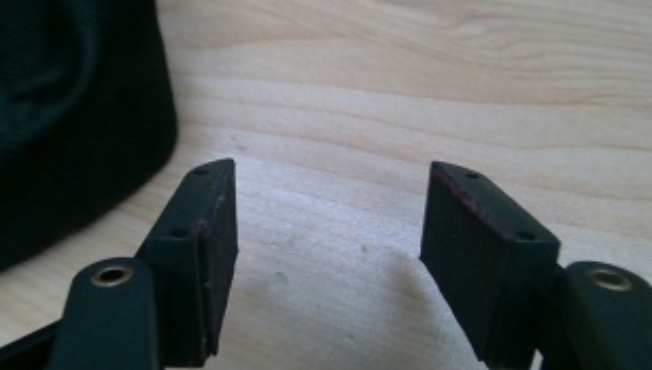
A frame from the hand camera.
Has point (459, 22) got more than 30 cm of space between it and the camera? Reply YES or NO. NO.
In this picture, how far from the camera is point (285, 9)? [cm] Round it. 17
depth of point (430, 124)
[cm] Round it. 15
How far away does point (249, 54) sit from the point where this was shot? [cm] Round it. 16
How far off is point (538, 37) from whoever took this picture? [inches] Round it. 7
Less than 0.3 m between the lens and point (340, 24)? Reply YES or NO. YES.
